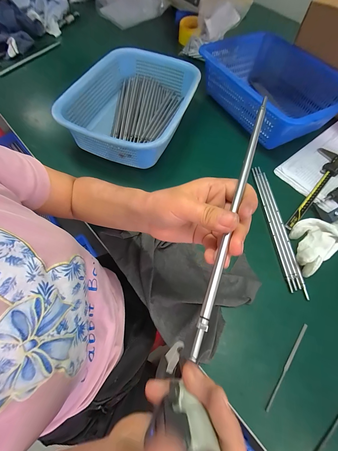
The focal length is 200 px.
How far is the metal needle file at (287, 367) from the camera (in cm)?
30.0
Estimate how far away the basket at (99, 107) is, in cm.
47.7
